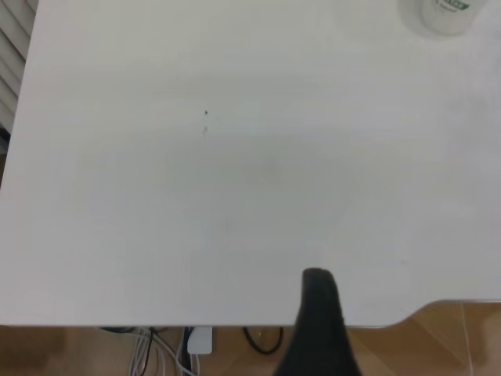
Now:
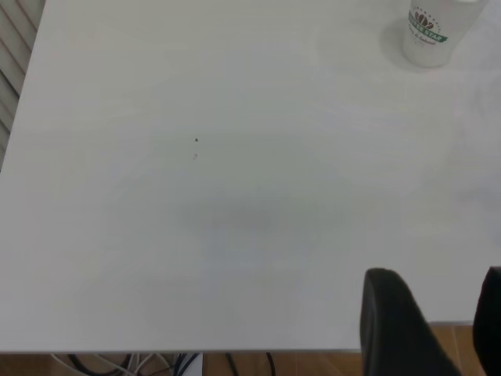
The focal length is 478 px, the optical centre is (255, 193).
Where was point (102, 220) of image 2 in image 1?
[114, 196]
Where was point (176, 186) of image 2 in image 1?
[187, 162]
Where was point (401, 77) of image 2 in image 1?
[419, 45]
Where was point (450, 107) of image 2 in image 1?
[469, 78]
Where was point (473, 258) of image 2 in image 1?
[485, 236]
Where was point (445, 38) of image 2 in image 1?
[467, 6]
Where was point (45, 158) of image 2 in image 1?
[54, 132]
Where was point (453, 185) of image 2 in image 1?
[468, 161]
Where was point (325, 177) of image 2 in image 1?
[337, 153]
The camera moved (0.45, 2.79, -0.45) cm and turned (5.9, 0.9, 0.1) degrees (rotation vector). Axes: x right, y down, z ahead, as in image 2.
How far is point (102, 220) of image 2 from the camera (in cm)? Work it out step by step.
In image 1: (114, 196)
Lens distortion: small
Without the rotation = (114, 196) rotated by (-5.9, -0.9, -0.1) degrees = (105, 246)
Disparity in y = 246 - 220 = 26 px
Pixels from centre = 246 - 193 = 53 px
Depth = (focal length * move down - pixels from centre * move ahead) / disparity = (478 * 2.79 - 53 * (-0.45)) / 26 = (1333.62 - (-23.85)) / 26 = 1357.47 / 26 = 52.2 cm
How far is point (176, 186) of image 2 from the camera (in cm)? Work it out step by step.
In image 1: (187, 162)
Lens distortion: small
Without the rotation = (187, 162) rotated by (-5.9, -0.9, -0.1) degrees = (179, 211)
Disparity in y = 211 - 186 = 25 px
Pixels from centre = 211 - 193 = 18 px
Depth = (focal length * move down - pixels from centre * move ahead) / disparity = (478 * 2.79 - 18 * (-0.45)) / 25 = (1333.62 - (-8.1)) / 25 = 1341.72 / 25 = 53.7 cm
